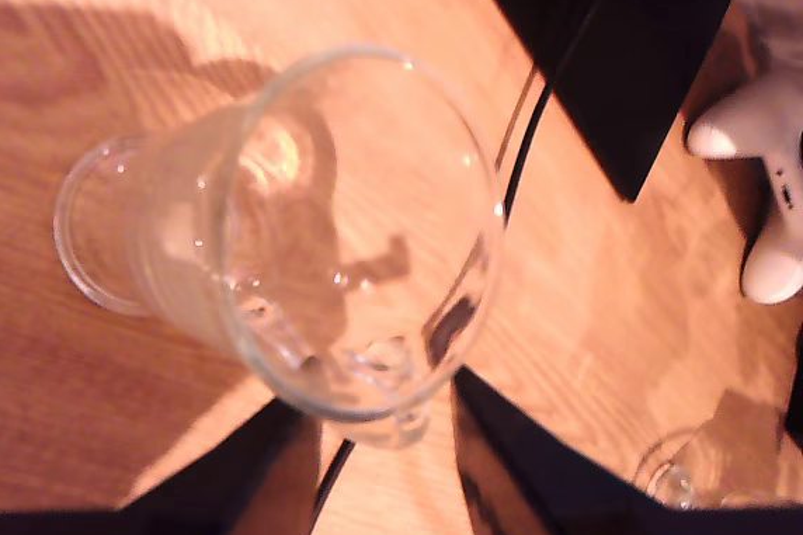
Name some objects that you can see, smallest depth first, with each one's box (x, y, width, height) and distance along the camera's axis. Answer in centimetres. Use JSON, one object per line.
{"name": "white game controller", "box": [686, 69, 117, 234], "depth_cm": 38.8}
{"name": "clear drinking glass", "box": [636, 424, 160, 86], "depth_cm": 42.1}

